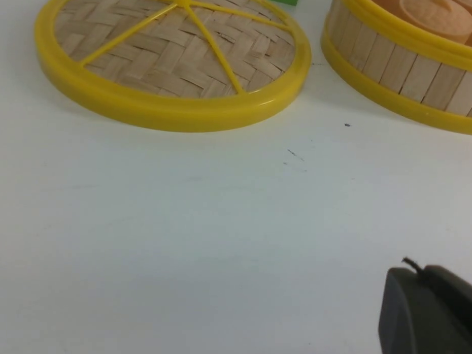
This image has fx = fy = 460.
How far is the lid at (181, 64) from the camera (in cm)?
34.7
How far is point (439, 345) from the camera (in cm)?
8.4
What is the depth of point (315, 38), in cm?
44.2
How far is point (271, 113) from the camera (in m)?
0.338
